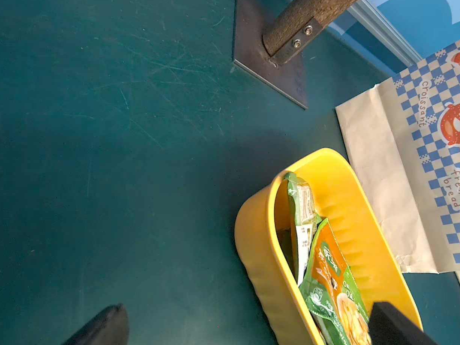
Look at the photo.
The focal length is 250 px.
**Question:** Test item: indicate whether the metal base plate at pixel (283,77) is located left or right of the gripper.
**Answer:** right

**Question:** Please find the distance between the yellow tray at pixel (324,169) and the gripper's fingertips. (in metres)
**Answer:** 0.197 m

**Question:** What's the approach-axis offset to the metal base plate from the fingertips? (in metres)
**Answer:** 0.299 m

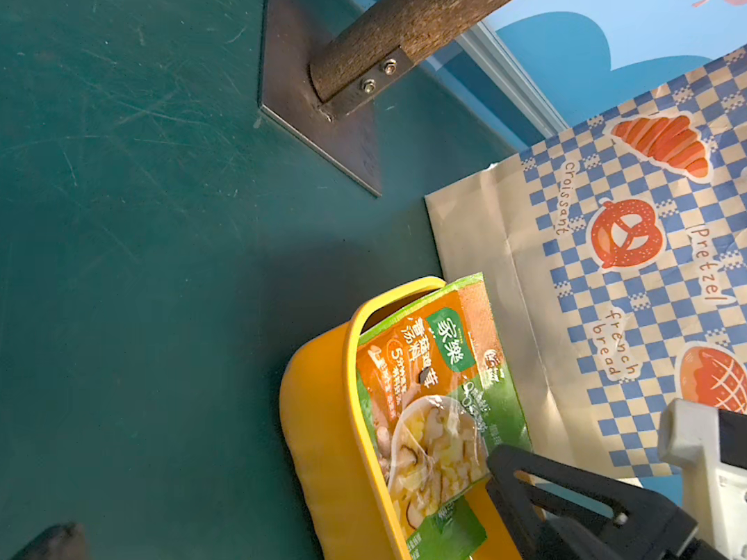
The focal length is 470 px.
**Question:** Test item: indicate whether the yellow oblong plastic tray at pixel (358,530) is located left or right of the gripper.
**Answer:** right

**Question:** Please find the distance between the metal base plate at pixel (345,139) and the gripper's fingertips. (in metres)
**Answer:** 0.316 m

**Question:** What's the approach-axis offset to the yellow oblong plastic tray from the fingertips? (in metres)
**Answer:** 0.072 m

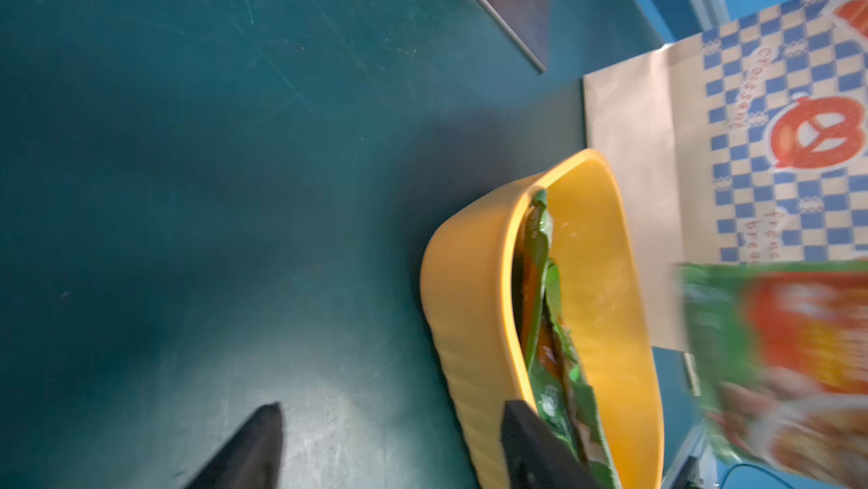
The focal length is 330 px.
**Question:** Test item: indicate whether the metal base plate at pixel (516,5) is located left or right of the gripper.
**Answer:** right

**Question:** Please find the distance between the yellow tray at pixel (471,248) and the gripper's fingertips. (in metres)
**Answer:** 0.070 m

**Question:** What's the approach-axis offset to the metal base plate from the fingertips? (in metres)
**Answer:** 0.240 m

